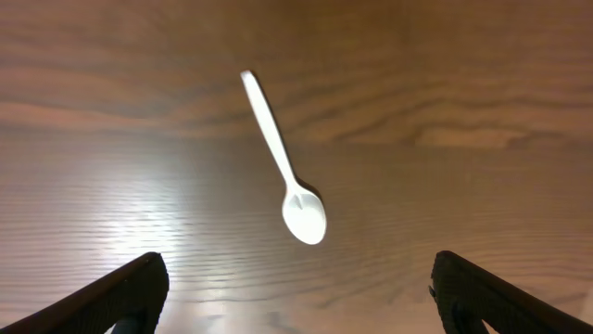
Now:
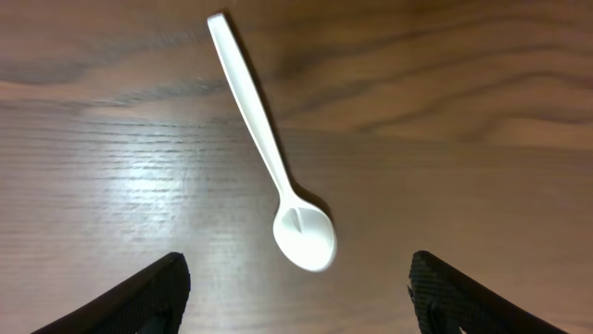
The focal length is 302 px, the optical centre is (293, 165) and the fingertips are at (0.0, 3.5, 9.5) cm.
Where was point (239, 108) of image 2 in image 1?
[261, 130]
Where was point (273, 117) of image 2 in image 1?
[282, 133]
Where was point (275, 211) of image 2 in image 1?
[283, 196]
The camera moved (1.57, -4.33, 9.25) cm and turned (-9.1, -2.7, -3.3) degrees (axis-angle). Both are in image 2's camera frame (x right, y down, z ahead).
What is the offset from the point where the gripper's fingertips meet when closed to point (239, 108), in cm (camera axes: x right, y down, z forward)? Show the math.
In image 1: (261, 130)
Lens distortion: small
Corrected for the turn = (261, 130) rotated by (9.1, 2.7, 3.3) degrees = (278, 79)
Shift in x = 278 - 239 = 39 px
Pixels from centre = 278 - 293 = -15 px
Depth = (focal length * move right - pixels from centre * move ahead) / shift = (302 * 1.57 - (-15) * 9.25) / 39 = (474.14 - (-138.75)) / 39 = 612.89 / 39 = 15.7 cm
Right of the camera = (x - centre x) * depth / focal length = (239 - 293) * 15.7 / 302 = -2.8 cm
Down from the camera = (y - centre y) * depth / focal length = (108 - 165) * 15.7 / 302 = -3.0 cm
From the fingertips = (right, down, depth) - fingertips = (-2.8, -3.0, 15.7) - (0.0, 3.5, 9.5) = (-2.8, -6.5, 6.2) cm
Between the fingers? no
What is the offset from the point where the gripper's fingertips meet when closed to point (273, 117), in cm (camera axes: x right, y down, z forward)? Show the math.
In image 1: (282, 133)
Lens distortion: small
Corrected for the turn = (282, 133) rotated by (9.1, 2.7, 3.3) degrees = (299, 83)
Shift in y = 83 - 117 = -34 px
Pixels from centre = 83 - 165 = -82 px
Depth = (focal length * move down - pixels from centre * move ahead) / shift = (302 * (-4.33) - (-82) * 9.25) / (-34) = (-1307.66 - (-758.5)) / (-34) = -549.16 / (-34) = 16.2 cm
Right of the camera = (x - centre x) * depth / focal length = (273 - 293) * 16.2 / 302 = -1.1 cm
Down from the camera = (y - centre y) * depth / focal length = (117 - 165) * 16.2 / 302 = -2.6 cm
From the fingertips = (right, down, depth) - fingertips = (-1.1, -2.6, 16.2) - (0.0, 3.5, 9.5) = (-1.1, -6.1, 6.7) cm
Between the fingers? no
